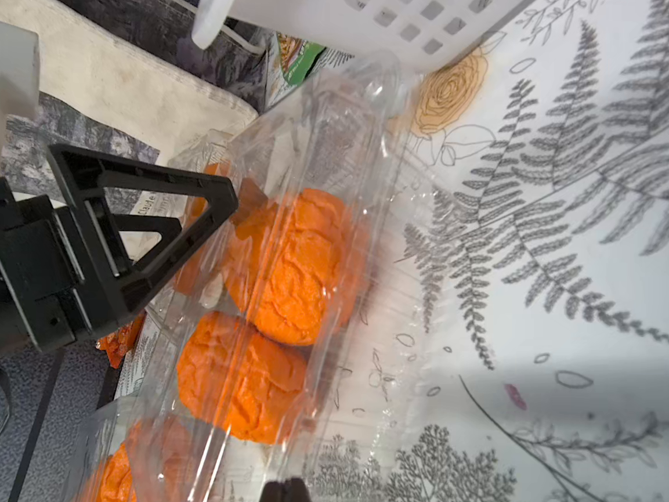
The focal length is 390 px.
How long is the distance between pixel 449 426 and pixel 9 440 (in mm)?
684

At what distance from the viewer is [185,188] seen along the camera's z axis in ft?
0.571

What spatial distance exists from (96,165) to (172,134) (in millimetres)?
285

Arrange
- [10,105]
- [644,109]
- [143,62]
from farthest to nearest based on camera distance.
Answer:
[143,62]
[10,105]
[644,109]

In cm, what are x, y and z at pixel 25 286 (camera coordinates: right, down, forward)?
(-11.5, 1.2, 12.9)

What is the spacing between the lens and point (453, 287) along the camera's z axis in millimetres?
156

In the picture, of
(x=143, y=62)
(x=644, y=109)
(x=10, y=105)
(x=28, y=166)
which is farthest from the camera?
(x=28, y=166)

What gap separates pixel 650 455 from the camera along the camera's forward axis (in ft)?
0.325

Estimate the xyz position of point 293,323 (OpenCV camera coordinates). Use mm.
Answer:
(-16, 26, 145)

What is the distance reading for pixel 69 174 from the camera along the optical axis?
12.9 centimetres

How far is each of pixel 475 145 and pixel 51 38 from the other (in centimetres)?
35.8

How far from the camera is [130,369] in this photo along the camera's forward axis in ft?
1.742

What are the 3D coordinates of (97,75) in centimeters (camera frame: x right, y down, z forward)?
(-22.2, -15.3, 34.5)

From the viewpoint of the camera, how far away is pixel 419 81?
21.7 cm

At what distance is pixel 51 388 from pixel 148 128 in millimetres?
461

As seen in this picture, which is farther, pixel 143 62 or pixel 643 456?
pixel 143 62

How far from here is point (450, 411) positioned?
0.456 ft

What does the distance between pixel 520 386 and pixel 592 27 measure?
0.378 ft

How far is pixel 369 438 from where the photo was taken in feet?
0.527

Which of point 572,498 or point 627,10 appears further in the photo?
point 627,10

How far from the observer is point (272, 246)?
152mm

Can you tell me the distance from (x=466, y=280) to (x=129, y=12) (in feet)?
1.324

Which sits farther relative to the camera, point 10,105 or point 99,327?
point 10,105
